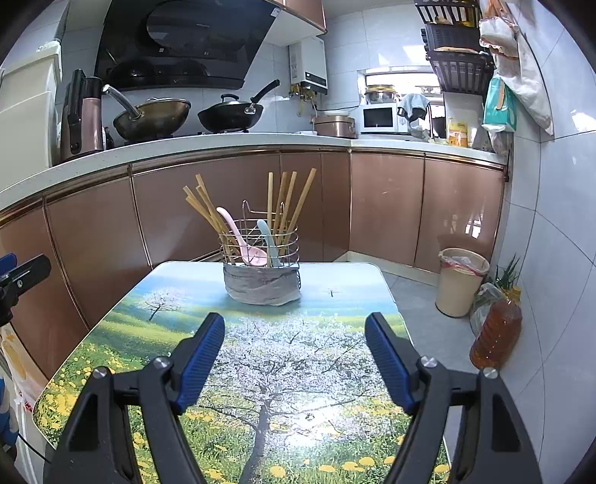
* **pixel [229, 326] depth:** 14 in
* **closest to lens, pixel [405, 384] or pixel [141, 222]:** pixel [405, 384]
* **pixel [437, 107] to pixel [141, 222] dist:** 77 in
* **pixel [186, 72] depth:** 34 in
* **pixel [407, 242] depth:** 48 in
